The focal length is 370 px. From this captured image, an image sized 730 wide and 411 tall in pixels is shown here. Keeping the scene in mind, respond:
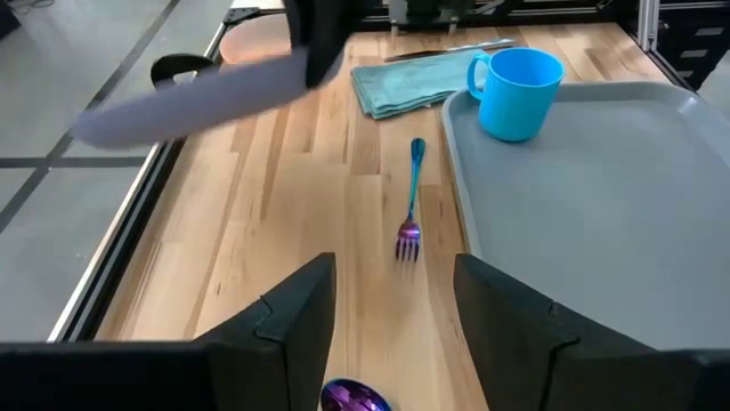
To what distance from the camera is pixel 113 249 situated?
0.40 m

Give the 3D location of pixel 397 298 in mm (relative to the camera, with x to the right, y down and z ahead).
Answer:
(29, 87, 358)

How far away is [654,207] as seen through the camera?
0.41 m

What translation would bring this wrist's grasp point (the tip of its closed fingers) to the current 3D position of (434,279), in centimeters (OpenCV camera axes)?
(5.6, 5.1, 26.1)

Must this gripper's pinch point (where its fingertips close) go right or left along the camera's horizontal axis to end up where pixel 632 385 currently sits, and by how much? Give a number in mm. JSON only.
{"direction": "right", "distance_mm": 22}

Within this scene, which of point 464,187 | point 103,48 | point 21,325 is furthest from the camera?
point 103,48

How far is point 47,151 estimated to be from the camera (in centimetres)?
183.0

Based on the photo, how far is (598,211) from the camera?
0.41 m

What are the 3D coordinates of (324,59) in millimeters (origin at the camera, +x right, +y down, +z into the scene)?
(-32, -109, 270)

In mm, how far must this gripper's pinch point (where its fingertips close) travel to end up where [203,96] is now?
200

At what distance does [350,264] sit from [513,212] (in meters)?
0.19

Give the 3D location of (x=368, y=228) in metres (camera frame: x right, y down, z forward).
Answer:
(0.001, 0.022, 0.412)

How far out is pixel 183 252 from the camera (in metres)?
0.40

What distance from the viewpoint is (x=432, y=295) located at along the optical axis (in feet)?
1.18

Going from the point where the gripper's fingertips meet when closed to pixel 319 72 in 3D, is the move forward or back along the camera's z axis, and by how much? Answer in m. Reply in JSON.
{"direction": "forward", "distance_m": 0.165}

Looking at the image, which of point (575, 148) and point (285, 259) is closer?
point (285, 259)

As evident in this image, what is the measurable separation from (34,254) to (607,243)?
1.88 m

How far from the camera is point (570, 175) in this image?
1.466 ft

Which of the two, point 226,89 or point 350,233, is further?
point 350,233

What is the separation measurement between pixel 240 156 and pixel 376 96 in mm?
221

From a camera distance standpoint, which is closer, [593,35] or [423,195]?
[423,195]

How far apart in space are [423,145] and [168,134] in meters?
0.33

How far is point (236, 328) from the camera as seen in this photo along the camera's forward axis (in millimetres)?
63

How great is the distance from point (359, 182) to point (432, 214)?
0.10 m

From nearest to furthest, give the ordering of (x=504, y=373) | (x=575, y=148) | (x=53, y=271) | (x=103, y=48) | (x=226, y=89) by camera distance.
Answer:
(x=504, y=373)
(x=226, y=89)
(x=575, y=148)
(x=53, y=271)
(x=103, y=48)

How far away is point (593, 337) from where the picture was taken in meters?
0.06

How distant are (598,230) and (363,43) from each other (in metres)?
0.50
